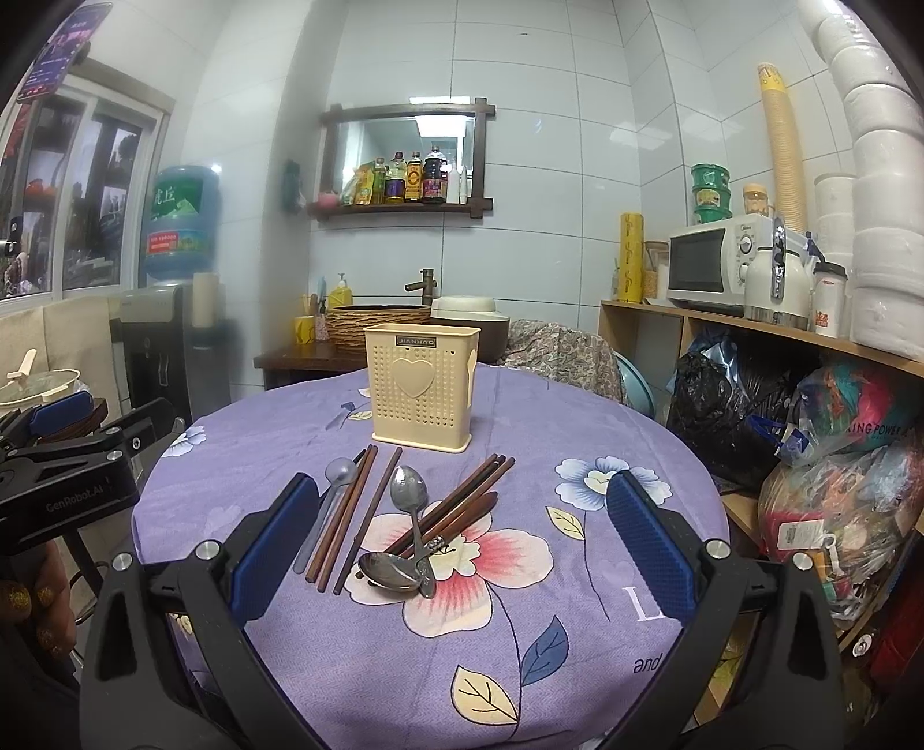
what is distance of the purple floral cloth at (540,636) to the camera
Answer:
approx. 18.0 cm
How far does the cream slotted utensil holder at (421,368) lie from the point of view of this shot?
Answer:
approx. 43.2 cm
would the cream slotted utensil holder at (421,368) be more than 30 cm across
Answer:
nope
